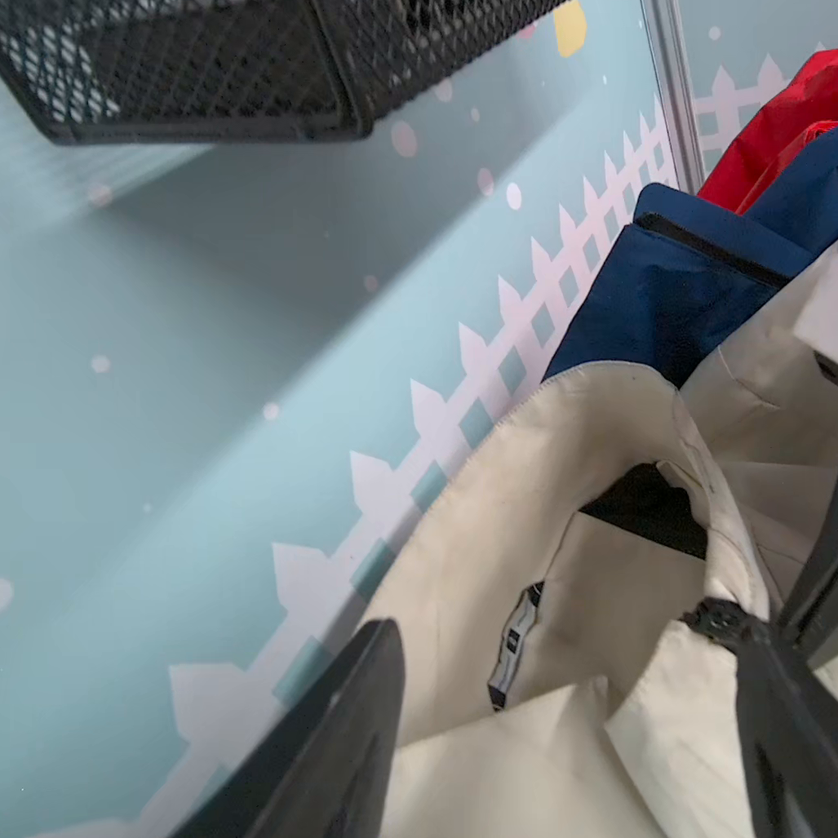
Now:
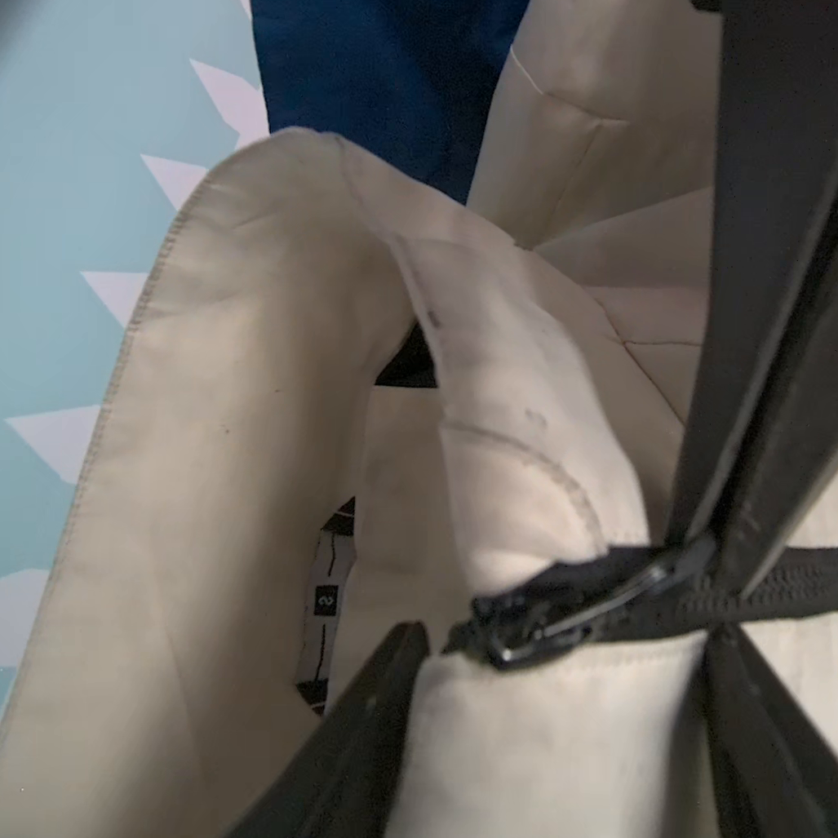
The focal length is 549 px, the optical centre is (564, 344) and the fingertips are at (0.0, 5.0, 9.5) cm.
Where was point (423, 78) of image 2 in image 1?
[652, 340]
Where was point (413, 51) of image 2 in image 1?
[655, 326]
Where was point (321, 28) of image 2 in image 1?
[619, 305]
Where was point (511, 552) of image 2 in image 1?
[724, 586]
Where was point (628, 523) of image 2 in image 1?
[762, 609]
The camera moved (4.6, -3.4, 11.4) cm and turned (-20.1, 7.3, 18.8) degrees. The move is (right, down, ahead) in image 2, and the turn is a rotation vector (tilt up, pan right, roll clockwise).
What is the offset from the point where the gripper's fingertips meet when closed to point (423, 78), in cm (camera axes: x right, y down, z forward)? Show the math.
In image 1: (652, 340)
Lens distortion: small
Without the rotation = (652, 340) rotated by (20.1, -7.3, -18.8) degrees = (546, 124)
Shift in x = 546 - 423 = 123 px
Pixels from centre = 546 - 564 = -18 px
Depth = (focal length * move right - pixels from centre * move ahead) / shift = (549 * 4.6 - (-18) * 11.4) / 123 = (2525.4 - (-205.2)) / 123 = 2730.6 / 123 = 22.2 cm
Right of the camera ~ -5.7 cm
Down from the camera ~ -10.1 cm
Offset = (right, down, depth) - fingertips = (-5.7, -10.1, 22.2) - (0.0, 5.0, 9.5) = (-5.7, -15.1, 12.7) cm
Between the fingers? no
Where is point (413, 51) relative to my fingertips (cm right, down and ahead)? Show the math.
In image 1: (655, 326)
Lens distortion: small
Without the rotation = (655, 326) rotated by (20.1, -7.3, -18.8) degrees = (545, 108)
Shift in x = 545 - 413 = 132 px
Pixels from centre = 545 - 564 = -19 px
Depth = (focal length * move right - pixels from centre * move ahead) / shift = (549 * 4.6 - (-19) * 11.4) / 132 = (2525.4 - (-216.6)) / 132 = 2742 / 132 = 20.8 cm
Right of the camera ~ -5.8 cm
Down from the camera ~ -10.4 cm
Offset = (right, down, depth) - fingertips = (-5.8, -10.4, 20.8) - (0.0, 5.0, 9.5) = (-5.8, -15.4, 11.3) cm
Between the fingers? no
